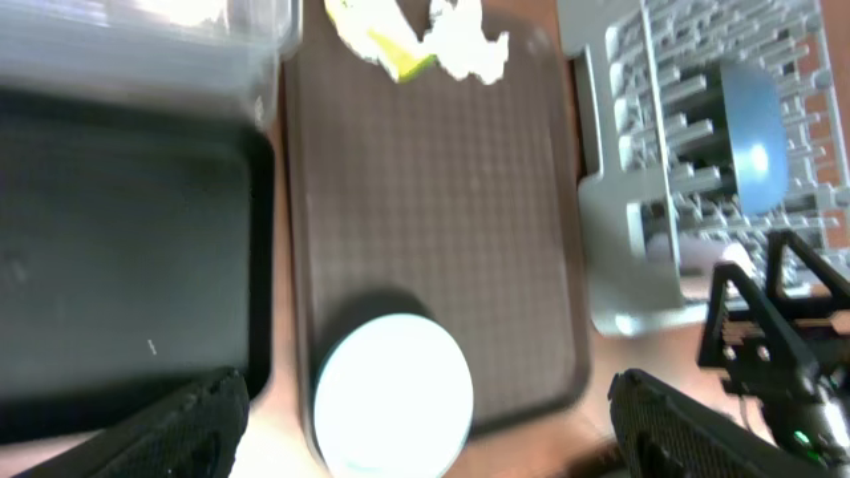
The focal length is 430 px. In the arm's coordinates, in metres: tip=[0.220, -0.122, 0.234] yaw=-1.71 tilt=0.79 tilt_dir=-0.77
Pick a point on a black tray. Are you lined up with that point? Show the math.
Black tray: pixel (434, 206)
Going straight down, the gripper lands at: (248, 331)
Offset right in the image ~ 0.149 m
Offset up in the image ~ 0.108 m
Image right, in the arm's axes = (cos(yaw), sin(yaw)) = (cos(-1.71), sin(-1.71)) = (-0.139, -0.990)
Image up, in the arm's axes = (-sin(yaw), cos(yaw)) = (0.990, -0.139)
Move = offset right * image right + offset up * image up = 0.149 * (-0.139, -0.990) + 0.108 * (0.990, -0.139) = (0.086, -0.163) m
Target = tip + move = (0.220, -0.122) + (0.086, -0.163) = (0.306, -0.285) m
Distance to move = sqrt(0.086**2 + (-0.163)**2) = 0.184 m
Lined up (within 0.02 m)? 0.184 >= 0.02, so no
